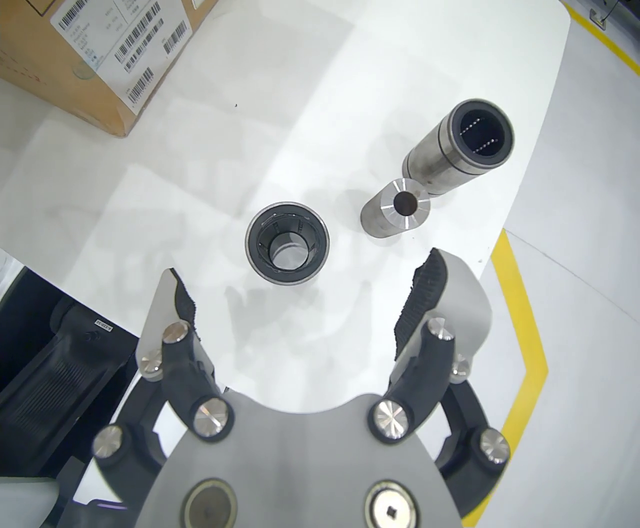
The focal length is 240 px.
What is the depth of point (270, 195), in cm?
21.5
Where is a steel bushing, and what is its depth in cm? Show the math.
Location: (394, 206)
Edges: (384, 187), (405, 230)
Span in the image = sqrt((405 - 384)**2 + (230 - 187)**2) = 48 px
Real span ~ 3.4 cm
Distance = focal length * real span / span in the image = 240 * 3.4 / 48 = 17.0 cm
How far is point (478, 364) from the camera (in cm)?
78.8
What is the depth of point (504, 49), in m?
0.24
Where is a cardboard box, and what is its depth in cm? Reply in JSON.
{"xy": [75, 59], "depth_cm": 13.7}
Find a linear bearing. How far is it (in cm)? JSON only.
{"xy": [457, 144], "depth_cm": 15.3}
